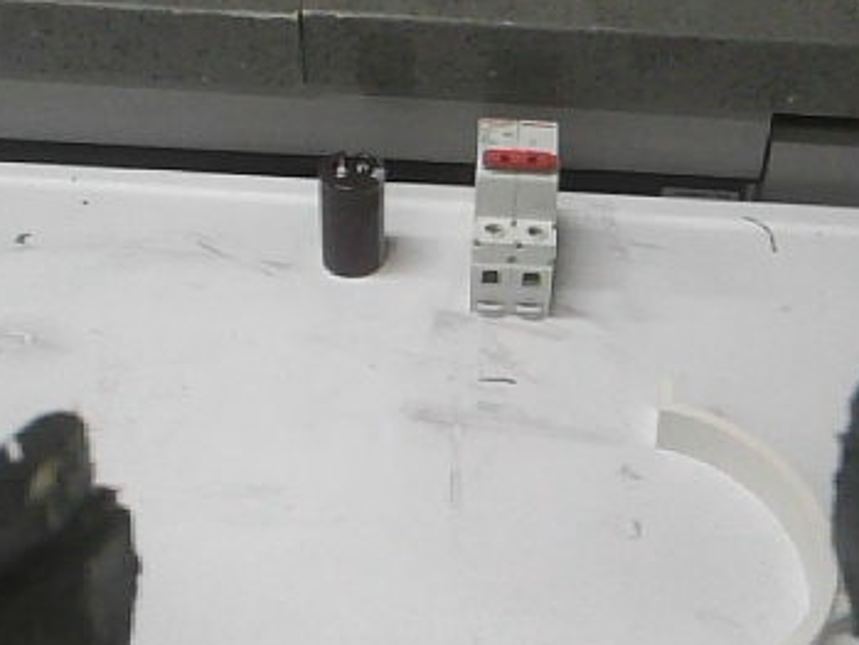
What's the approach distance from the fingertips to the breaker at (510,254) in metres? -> approximately 0.369 metres
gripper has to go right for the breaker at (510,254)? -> yes
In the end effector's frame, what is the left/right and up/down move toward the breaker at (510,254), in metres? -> right: 0.020 metres, down: 0.147 metres
